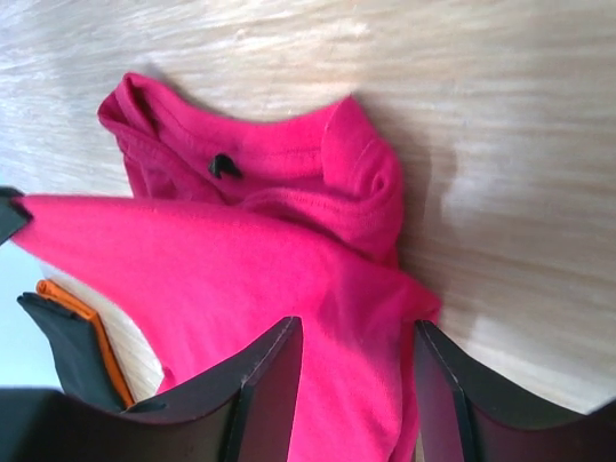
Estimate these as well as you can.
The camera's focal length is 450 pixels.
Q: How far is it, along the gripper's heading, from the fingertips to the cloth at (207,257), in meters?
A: 0.049m more.
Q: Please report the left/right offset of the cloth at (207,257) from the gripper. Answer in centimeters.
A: 6.6cm to the left or so.
